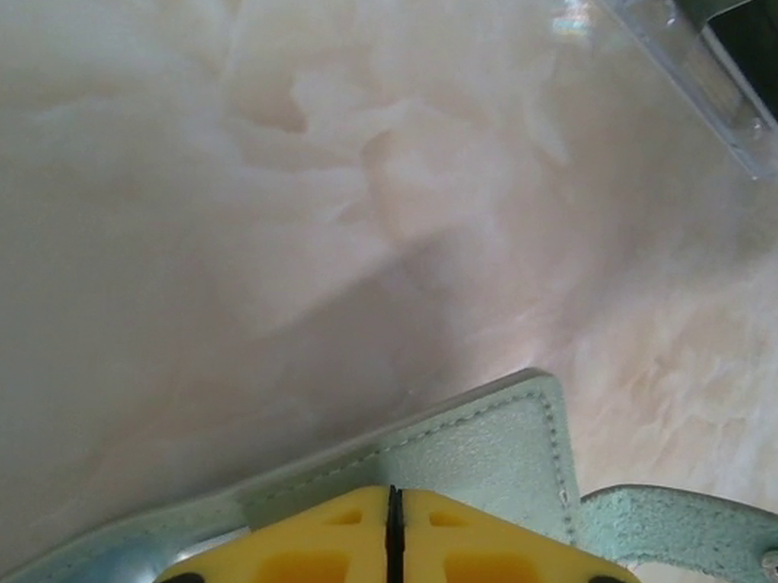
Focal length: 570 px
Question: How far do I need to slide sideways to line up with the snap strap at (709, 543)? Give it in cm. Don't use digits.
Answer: Right: six centimetres

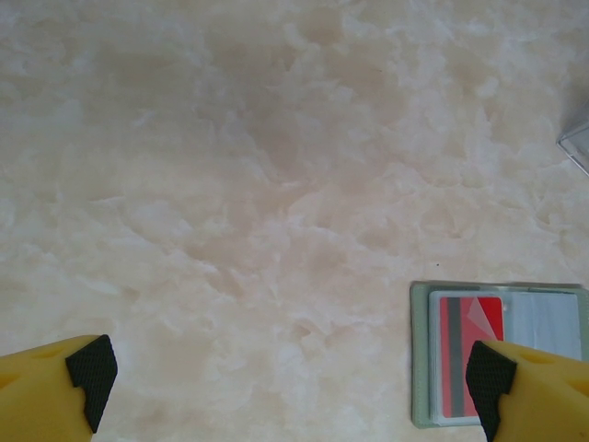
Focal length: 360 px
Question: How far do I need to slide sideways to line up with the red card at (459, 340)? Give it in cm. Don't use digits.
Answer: Right: thirteen centimetres

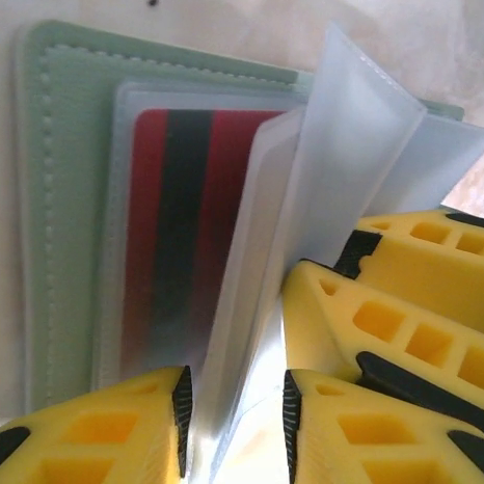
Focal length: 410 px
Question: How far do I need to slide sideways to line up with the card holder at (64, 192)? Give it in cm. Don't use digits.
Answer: Left: three centimetres

